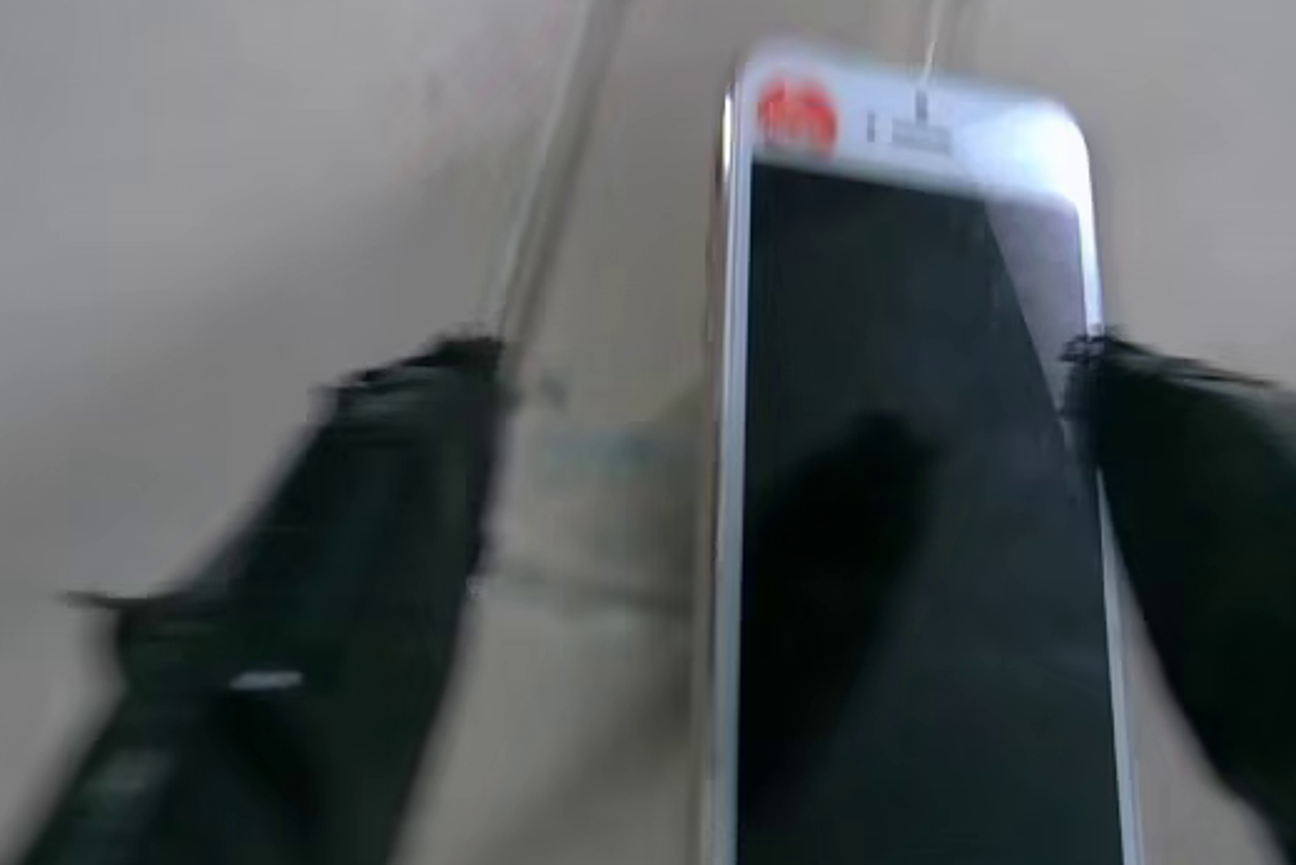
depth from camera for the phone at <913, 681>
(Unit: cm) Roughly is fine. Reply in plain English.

The z-distance from the camera to the phone at <913, 681> is 10 centimetres.

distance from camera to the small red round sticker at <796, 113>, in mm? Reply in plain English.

In camera coordinates, the small red round sticker at <796, 113> has a depth of 122 millimetres.

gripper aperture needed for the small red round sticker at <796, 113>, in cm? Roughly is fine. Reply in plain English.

In reality, the small red round sticker at <796, 113> is 1 centimetre wide.

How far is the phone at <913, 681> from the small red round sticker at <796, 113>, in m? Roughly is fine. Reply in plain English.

As the crow flies, the phone at <913, 681> to the small red round sticker at <796, 113> is 0.07 metres.

